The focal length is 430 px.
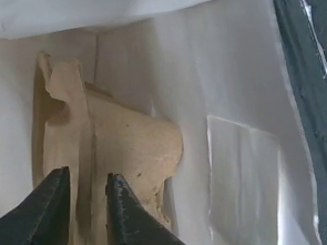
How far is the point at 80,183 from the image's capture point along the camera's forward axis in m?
0.104

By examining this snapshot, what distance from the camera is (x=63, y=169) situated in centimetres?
13.9

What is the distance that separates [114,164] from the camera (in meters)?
0.112

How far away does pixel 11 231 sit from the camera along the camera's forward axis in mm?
88

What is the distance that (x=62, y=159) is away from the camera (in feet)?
0.348

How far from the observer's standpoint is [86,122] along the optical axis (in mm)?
105

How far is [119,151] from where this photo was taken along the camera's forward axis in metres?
0.112

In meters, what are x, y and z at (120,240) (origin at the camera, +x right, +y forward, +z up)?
(-0.009, 0.088, -0.024)

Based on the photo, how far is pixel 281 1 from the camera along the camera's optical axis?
1.073 feet
